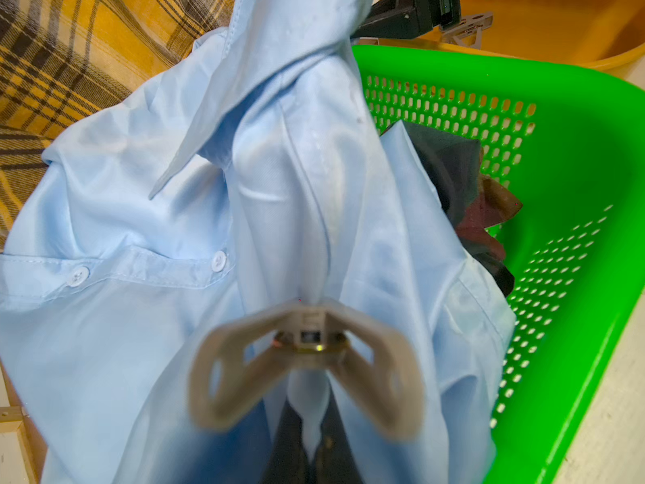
Input: Roughly how far is the spot at [440, 88] from the spot at [157, 135] in the actual scene (cm)?
Output: 21.4 cm
Input: The spot at [517, 216] vs the spot at [42, 142]: how much deeper into the scene is the first (cm)?
Output: 7.1 cm
Input: Tell me the distance between the camera and the spot at [440, 88]. [cm]
Output: 21.0 cm
Input: In the actual world, the spot at [517, 216] is how far from the spot at [499, 144] (cm)?
Output: 5.8 cm
Input: If I'm looking through this camera, how far away is the spot at [499, 144] (cm)?
Output: 21.0 cm
